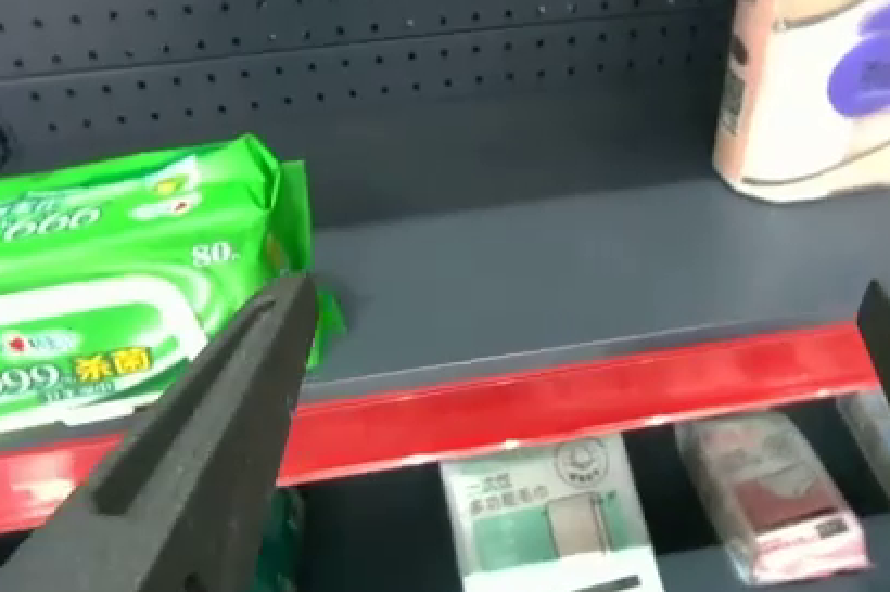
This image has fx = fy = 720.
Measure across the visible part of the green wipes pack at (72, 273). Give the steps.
True size ≈ 11.1 cm
Opposite edges: (55, 172), (98, 420)
Size in pixels = √((98 - 55)² + (420 - 172)²) = 252 px
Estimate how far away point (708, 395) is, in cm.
34.6
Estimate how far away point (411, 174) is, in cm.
48.0
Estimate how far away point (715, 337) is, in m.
0.35
